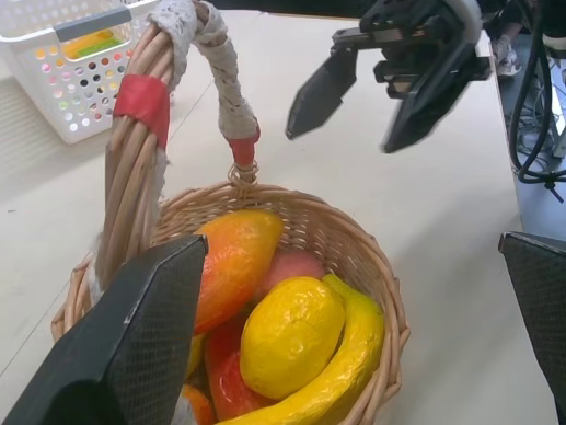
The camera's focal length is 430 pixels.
Q1. I want to know how far the spot at 96,127 is from the camera. Answer in mm.
A1. 528

Q2. Depth-wise, which is further back, the spot at 285,307 or the spot at 291,274?
A2. spot at 291,274

Q3. Please report how much more distance separates the camera from the spot at 67,94 than from the spot at 192,328. Answer in mm.
A3. 388

Q4. What's the distance to the spot at 224,404 from the camera position? Answer in mm.
A4. 246

Q5. The spot at 224,404 and the spot at 96,127: distance? Answer in mm.
A5. 400

Q6. How far away does the spot at 311,374 sit from the point where this was shot? Answer in mm.
A6. 230

Q7. Based on this photo, what's the distance between the spot at 291,274 and the spot at 285,307? Answer in mm.
A7. 49

Q8. Please compute the straight-line distance between the spot at 311,374 and the spot at 67,94. Answer in mm.
A8. 412

